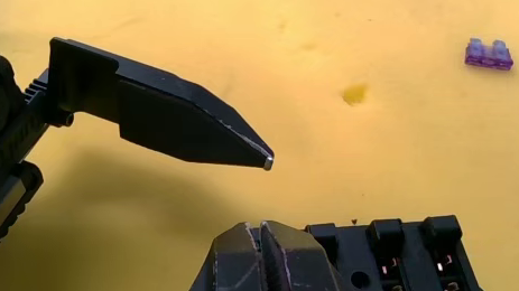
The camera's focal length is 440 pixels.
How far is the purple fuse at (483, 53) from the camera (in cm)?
18.6
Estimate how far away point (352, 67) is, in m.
0.197
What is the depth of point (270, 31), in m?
0.214
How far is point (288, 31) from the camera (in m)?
0.214
